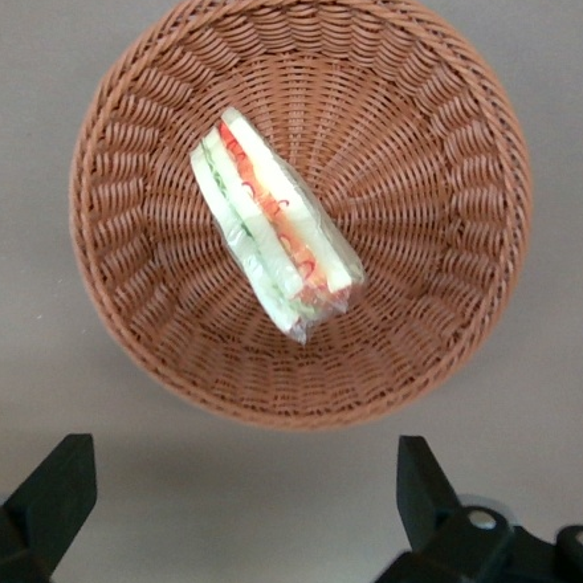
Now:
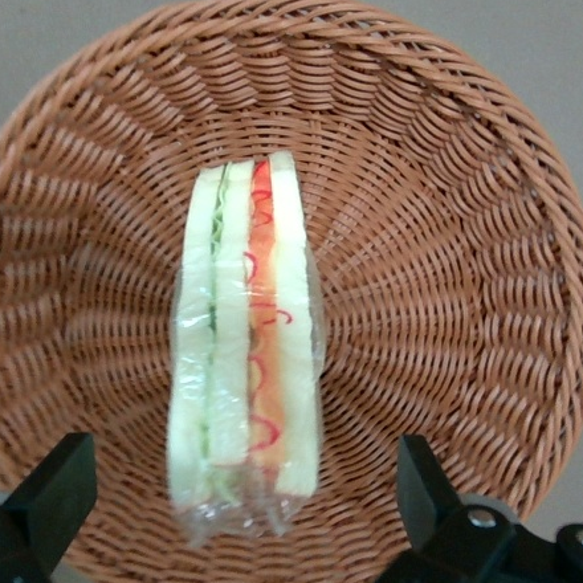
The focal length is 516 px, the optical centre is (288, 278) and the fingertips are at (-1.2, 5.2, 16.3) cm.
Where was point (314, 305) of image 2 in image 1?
[297, 185]
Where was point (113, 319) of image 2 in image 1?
[203, 278]
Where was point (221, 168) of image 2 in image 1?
[201, 144]
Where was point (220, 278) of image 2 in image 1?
[237, 207]
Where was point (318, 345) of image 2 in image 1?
[313, 205]
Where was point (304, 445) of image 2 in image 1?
[331, 260]
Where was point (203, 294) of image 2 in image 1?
[233, 221]
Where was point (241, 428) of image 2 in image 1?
[293, 274]
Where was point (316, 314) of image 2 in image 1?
[302, 190]
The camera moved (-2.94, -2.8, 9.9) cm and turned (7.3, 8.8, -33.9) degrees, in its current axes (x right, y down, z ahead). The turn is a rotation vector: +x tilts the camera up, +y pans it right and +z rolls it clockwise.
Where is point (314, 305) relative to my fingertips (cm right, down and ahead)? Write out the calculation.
Match in image 1: (297, 185)
Lens distortion: small
Without the rotation = (297, 185) rotated by (-7.3, -8.8, 33.9) degrees = (253, 246)
Disparity in x = 253 − 314 = -61 px
Pixels from centre = 253 − 288 = -35 px
Depth = (focal length × move right − pixels from centre × move ahead) / disparity = (516 × (-2.94) − (-35) × 9.9) / (-61) = (-1517.04 − (-346.5)) / (-61) = -1170.54 / (-61) = 19.2 cm
Right of the camera = (x − centre x) × depth / focal length = (314 − 288) × 19.2 / 516 = 1.0 cm
Down from the camera = (y − centre y) × depth / focal length = (305 − 278) × 19.2 / 516 = 1.0 cm
From the fingertips = (right, down, depth) − fingertips = (1.0, 1.0, 19.2) − (-1.2, 5.2, 16.3) = (2.2, -4.2, 2.9) cm
Between the fingers? no
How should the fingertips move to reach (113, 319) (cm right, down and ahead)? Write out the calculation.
Match in image 1: (203, 278)
Lens distortion: small
Without the rotation = (203, 278) rotated by (-7.3, -8.8, 33.9) degrees = (119, 269)
Disparity in y = 269 − 319 = -50 px
Pixels from centre = 269 − 278 = -9 px
Depth = (focal length × move down − pixels from centre × move ahead) / disparity = (516 × (-2.8) − (-9) × 9.9) / (-50) = (-1444.8 − (-89.1)) / (-50) = -1355.7 / (-50) = 27.1 cm
Right of the camera = (x − centre x) × depth / focal length = (113 − 288) × 27.1 / 516 = -9.2 cm
Down from the camera = (y − centre y) × depth / focal length = (319 − 278) × 27.1 / 516 = 2.2 cm
From the fingertips = (right, down, depth) − fingertips = (-9.2, 2.2, 27.1) − (-1.2, 5.2, 16.3) = (-8.0, -3.0, 10.8) cm
Between the fingers? no
